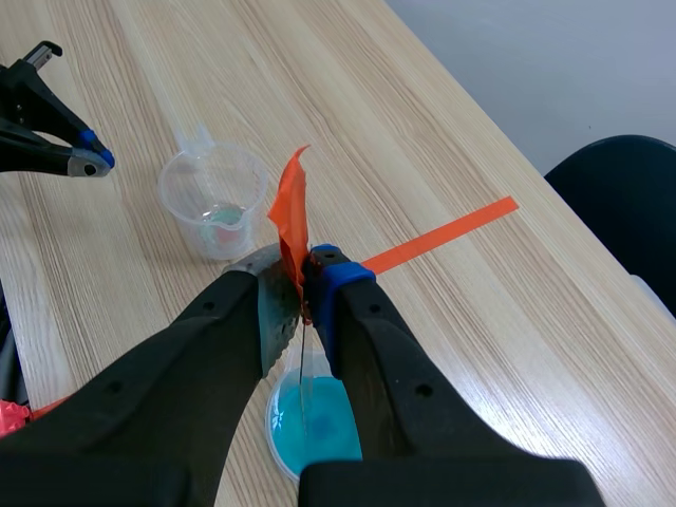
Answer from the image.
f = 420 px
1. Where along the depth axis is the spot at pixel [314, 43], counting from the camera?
59.8 centimetres from the camera.
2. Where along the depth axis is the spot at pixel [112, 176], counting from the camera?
45.3 centimetres from the camera.
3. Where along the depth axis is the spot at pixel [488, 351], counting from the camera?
41.7 centimetres from the camera.
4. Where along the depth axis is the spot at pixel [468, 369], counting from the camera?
40.6 centimetres from the camera.
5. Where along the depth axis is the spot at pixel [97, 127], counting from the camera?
48.1 centimetres from the camera.
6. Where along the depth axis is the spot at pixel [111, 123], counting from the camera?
48.6 centimetres from the camera.
